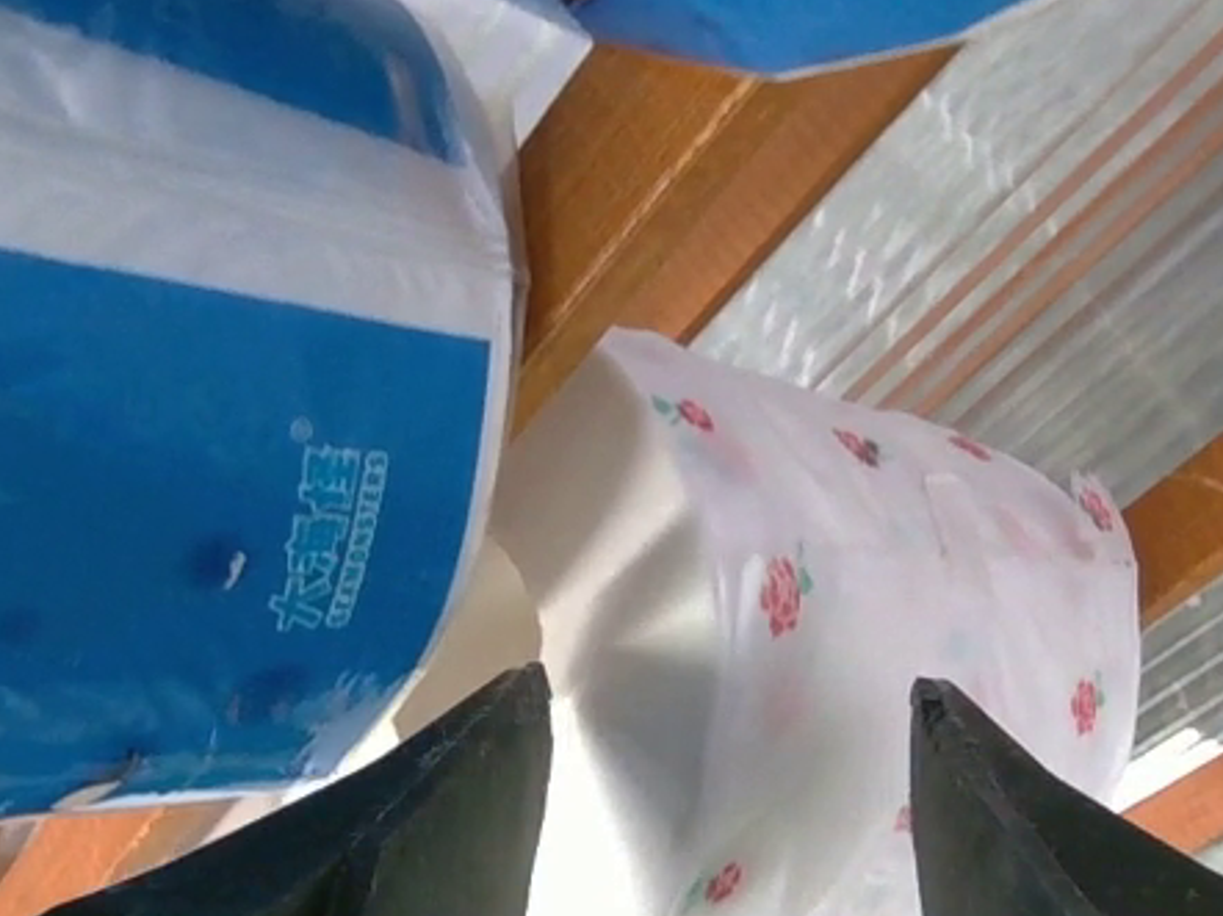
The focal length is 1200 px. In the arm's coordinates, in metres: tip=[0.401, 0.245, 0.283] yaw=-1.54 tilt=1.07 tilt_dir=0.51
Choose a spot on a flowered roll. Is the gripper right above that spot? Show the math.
Flowered roll: at (820, 640)
Spot straight below the gripper: (722, 698)
Offset right in the image ≈ 0.005 m
Offset up in the image ≈ 0.007 m
Image right, in the arm's axes = (cos(yaw), sin(yaw)) = (cos(-1.54), sin(-1.54)) = (0.031, -1.000)
Image up, in the arm's axes = (-sin(yaw), cos(yaw)) = (1.000, 0.031)
Move = offset right · image right + offset up · image up = 0.005 · (0.031, -1.000) + 0.007 · (1.000, 0.031) = (0.007, -0.005) m
Target = tip + move = (0.401, 0.245) + (0.007, -0.005) = (0.408, 0.240) m
Distance to move = √(0.007² + (-0.005)²) = 0.009 m
Lined up (within 0.02 m)? 0.009 < 0.02, so yes
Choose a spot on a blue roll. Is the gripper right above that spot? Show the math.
Blue roll: at (20, 388)
Spot straight below the gripper: (722, 698)
Offset right in the image ≈ -0.002 m
Offset up in the image ≈ 0.030 m
Image right, in the arm's axes = (cos(yaw), sin(yaw)) = (cos(-1.54), sin(-1.54)) = (0.031, -1.000)
Image up, in the arm's axes = (-sin(yaw), cos(yaw)) = (1.000, 0.031)
Move = offset right · image right + offset up · image up = -0.002 · (0.031, -1.000) + 0.030 · (1.000, 0.031) = (0.030, 0.003) m
Target = tip + move = (0.401, 0.245) + (0.030, 0.003) = (0.431, 0.248) m
Distance to move = √(0.030² + 0.003²) = 0.030 m
Lined up (within 0.02 m)? 0.030 ≥ 0.02, so no
